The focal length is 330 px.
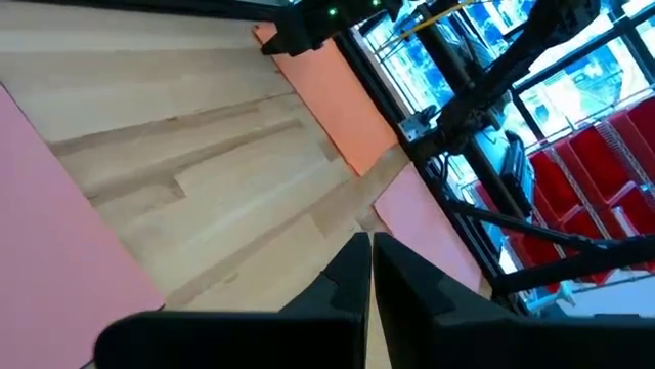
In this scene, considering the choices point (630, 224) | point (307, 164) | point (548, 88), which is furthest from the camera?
point (548, 88)

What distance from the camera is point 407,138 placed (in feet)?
2.494

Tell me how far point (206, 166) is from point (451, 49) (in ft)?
3.025

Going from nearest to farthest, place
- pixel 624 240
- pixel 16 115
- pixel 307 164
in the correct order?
pixel 16 115
pixel 307 164
pixel 624 240

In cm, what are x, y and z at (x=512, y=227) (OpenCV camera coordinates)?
(40.8, 8.8, 73.9)

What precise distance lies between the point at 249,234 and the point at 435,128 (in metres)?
0.521

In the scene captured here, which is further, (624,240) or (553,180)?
(553,180)

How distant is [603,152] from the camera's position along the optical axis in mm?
2243

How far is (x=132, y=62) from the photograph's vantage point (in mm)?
365

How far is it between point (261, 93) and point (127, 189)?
0.847 ft

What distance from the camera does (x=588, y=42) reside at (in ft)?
8.181

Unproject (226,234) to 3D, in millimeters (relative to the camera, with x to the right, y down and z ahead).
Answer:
(-111, 50, 355)

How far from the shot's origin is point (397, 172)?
70.0 cm

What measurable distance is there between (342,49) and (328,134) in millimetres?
289

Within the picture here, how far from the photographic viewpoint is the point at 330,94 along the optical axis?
634 millimetres

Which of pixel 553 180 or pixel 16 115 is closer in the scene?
pixel 16 115

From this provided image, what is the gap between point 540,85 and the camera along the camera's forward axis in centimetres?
273.4

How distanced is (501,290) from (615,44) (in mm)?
2703

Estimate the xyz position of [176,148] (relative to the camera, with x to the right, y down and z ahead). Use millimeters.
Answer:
(-167, -43, 358)

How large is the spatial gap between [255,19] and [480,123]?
480 millimetres

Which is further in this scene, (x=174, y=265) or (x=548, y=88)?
(x=548, y=88)

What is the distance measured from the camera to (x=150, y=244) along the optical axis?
296 mm

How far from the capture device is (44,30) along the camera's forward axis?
1.024ft
